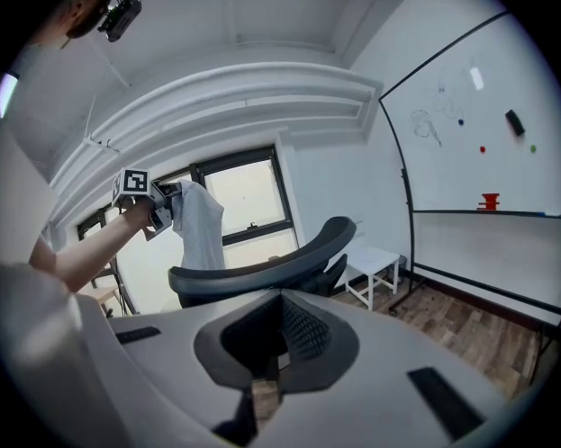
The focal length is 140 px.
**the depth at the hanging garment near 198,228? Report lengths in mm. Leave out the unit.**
348

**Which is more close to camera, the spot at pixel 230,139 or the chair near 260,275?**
chair near 260,275

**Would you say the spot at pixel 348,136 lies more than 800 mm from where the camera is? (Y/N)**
Y

